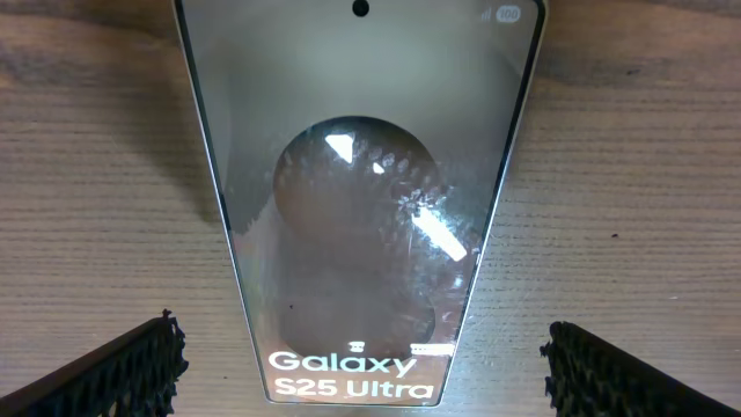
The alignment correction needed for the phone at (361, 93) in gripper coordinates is 0.1 in left and 2.3 in up.
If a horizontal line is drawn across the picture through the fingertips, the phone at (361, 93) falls above it.
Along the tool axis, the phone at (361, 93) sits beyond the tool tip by 0.7 in.
